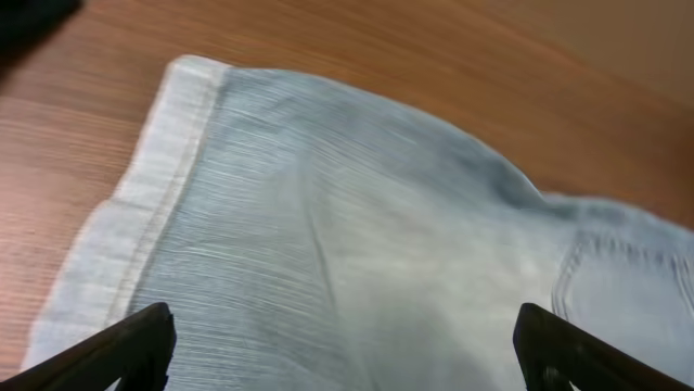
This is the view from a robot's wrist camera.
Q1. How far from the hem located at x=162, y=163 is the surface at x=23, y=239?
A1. About 3.0 inches.

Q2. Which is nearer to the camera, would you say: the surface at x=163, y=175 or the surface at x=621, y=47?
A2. The surface at x=163, y=175.

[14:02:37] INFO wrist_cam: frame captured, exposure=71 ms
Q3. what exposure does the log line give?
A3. 71 ms

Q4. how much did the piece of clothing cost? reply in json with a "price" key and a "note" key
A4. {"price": null, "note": "can't tell the price from the photo"}

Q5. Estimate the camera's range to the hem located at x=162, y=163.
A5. About 8.5 inches.

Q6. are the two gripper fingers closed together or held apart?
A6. held apart

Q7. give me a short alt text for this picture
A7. faded blue denim on a wooden surface

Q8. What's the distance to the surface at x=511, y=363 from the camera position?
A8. About 10.0 inches.

